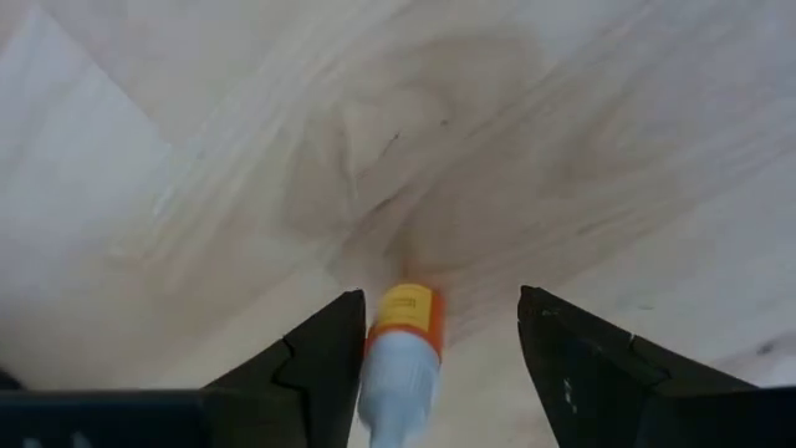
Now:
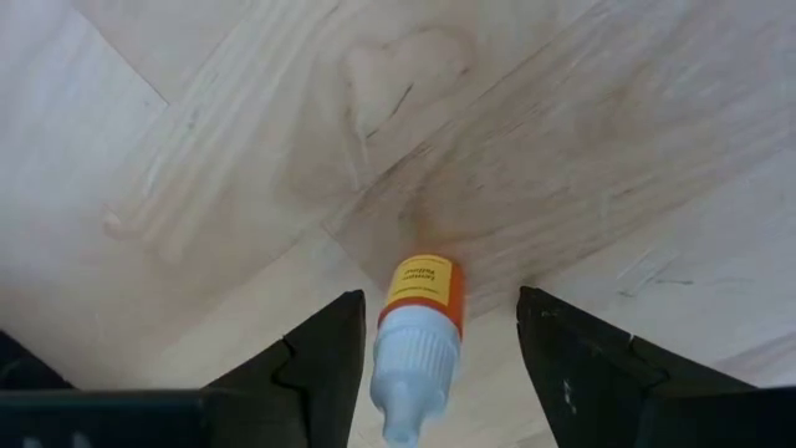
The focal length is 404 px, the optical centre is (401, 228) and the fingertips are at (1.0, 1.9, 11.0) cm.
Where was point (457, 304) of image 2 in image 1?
[436, 330]
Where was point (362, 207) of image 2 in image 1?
[352, 240]
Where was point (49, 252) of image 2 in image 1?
[51, 278]
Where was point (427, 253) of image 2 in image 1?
[410, 282]
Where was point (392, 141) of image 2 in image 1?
[380, 181]
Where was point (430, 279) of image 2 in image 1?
[413, 307]
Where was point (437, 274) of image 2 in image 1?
[419, 302]
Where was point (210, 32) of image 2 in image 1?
[219, 84]
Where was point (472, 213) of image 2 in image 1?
[451, 246]
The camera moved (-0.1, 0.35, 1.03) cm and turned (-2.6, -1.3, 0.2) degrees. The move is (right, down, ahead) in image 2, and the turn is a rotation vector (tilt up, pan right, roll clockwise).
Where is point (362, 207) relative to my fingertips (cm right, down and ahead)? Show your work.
In image 1: (352, 240)
Lens distortion: small
Without the rotation = (352, 240) rotated by (2.6, 1.3, -0.2) degrees = (361, 222)
Parallax in y = 222 - 207 = 15 px
Pixels from centre = 222 - 228 = -6 px
Depth = (focal length * move down - pixels from centre * move ahead) / parallax = (404 * 0.35 - (-6) * 1.03) / 15 = (141.4 - (-6.18)) / 15 = 147.58 / 15 = 9.8 cm
Right of the camera = (x - centre x) * depth / focal length = (362 - 401) * 9.8 / 404 = -0.9 cm
Down from the camera = (y - centre y) * depth / focal length = (207 - 228) * 9.8 / 404 = -0.5 cm
From the fingertips = (right, down, depth) - fingertips = (-0.9, -0.5, 9.8) - (1.0, 1.9, 11.0) = (-1.9, -2.4, -1.2) cm
Between the fingers? no
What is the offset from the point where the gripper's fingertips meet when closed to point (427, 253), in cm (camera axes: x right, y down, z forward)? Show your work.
In image 1: (410, 282)
Lens distortion: small
Without the rotation = (410, 282) rotated by (2.6, 1.3, -0.2) degrees = (419, 263)
Parallax in y = 263 - 253 = 10 px
Pixels from centre = 263 - 228 = 35 px
Depth = (focal length * move down - pixels from centre * move ahead) / parallax = (404 * 0.35 - 35 * 1.03) / 10 = (141.4 - 36.05) / 10 = 105.35 / 10 = 10.5 cm
Right of the camera = (x - centre x) * depth / focal length = (427 - 401) * 10.5 / 404 = 0.7 cm
Down from the camera = (y - centre y) * depth / focal length = (253 - 228) * 10.5 / 404 = 0.6 cm
From the fingertips = (right, down, depth) - fingertips = (0.7, 0.6, 10.5) - (1.0, 1.9, 11.0) = (-0.3, -1.3, -0.5) cm
Between the fingers? maybe
